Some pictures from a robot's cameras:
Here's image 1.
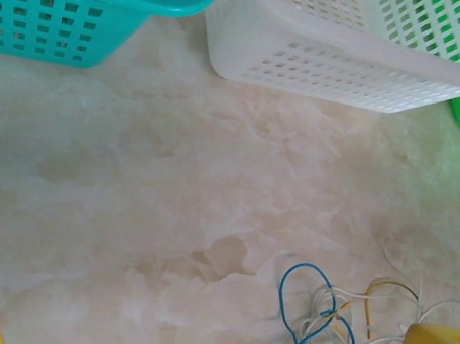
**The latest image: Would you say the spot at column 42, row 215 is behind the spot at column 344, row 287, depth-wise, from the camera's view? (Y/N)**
N

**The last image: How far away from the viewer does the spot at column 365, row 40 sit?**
0.22m

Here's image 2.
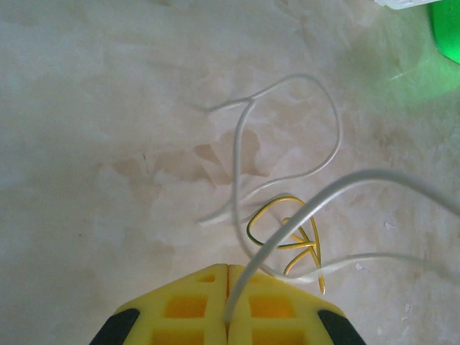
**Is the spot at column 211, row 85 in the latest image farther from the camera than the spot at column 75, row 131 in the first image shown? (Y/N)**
N

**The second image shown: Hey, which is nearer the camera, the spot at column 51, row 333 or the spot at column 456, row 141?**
The spot at column 51, row 333

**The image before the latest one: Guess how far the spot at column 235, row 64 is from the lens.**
0.28m

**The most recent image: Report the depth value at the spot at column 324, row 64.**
0.20m

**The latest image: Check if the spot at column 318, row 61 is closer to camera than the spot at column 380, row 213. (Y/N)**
Y

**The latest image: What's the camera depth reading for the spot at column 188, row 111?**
0.13m

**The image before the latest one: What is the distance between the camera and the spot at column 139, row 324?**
0.21m

